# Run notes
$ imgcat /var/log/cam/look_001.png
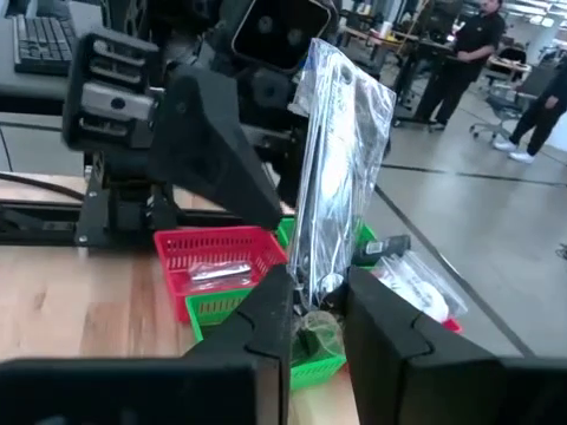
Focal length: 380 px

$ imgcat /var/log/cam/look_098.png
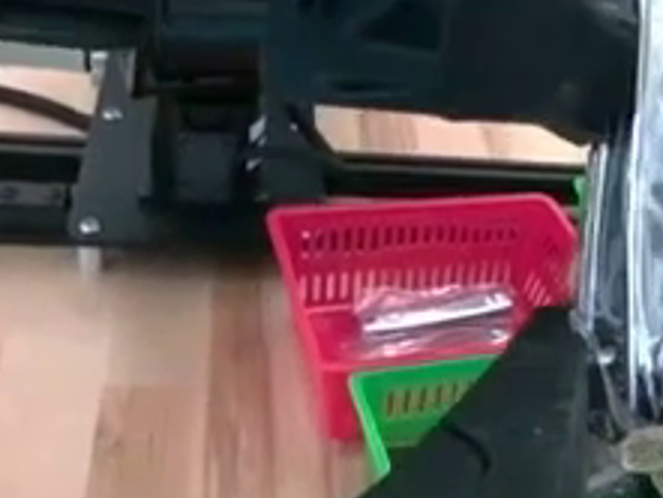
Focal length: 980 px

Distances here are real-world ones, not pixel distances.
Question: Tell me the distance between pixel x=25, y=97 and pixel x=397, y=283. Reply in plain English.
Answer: ~271 millimetres

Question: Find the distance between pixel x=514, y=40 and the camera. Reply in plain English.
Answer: I'd say 108 millimetres.

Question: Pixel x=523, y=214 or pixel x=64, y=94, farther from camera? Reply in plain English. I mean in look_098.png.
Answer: My answer is pixel x=64, y=94.

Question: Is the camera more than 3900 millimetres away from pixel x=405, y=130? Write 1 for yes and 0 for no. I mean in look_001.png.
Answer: 1

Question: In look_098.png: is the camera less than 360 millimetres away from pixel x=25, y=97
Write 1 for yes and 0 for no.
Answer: 0

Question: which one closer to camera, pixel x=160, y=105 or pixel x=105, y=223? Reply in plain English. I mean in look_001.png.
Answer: The nearer one is pixel x=160, y=105.

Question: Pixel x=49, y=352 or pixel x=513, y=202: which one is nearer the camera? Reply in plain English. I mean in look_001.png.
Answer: It's pixel x=49, y=352.

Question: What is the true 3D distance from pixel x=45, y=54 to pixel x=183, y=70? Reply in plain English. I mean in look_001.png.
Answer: Around 860 millimetres, point to point.

